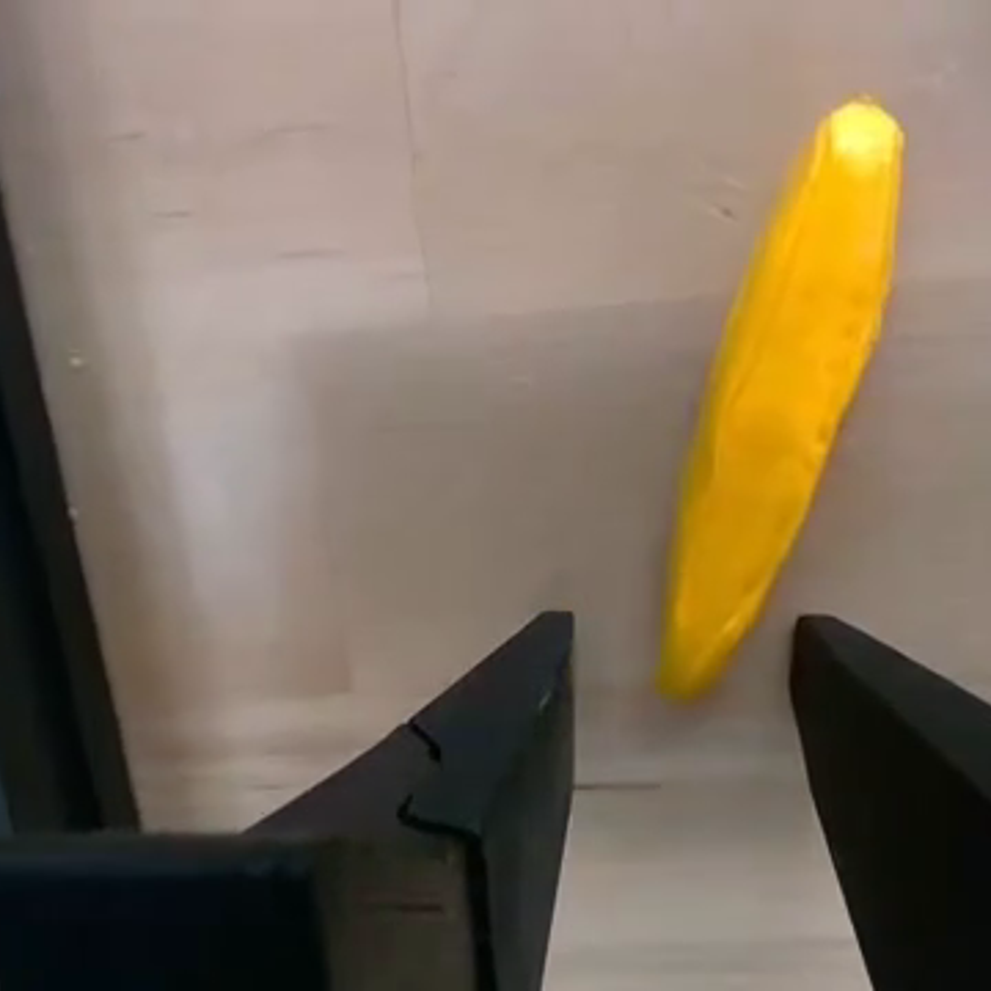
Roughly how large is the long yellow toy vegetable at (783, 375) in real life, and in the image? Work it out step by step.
Actual span: about 6.9 cm
Edge pixels: (659, 688), (888, 113)
Span in the image = sqrt((888 - 659)^2 + (688 - 113)^2) = 619 px
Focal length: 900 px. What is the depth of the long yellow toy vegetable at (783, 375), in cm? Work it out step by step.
Distance from the camera = focal length * actual span / span in the image = 900 * 6.9 / 619 = 10.0 cm
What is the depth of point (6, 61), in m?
0.102
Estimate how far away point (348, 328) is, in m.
0.106
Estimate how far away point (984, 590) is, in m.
0.106
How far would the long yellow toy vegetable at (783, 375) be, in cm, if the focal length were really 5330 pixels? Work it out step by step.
Distance from the camera = focal length * actual span / span in the image = 5330 * 6.9 / 619 = 59.4 cm
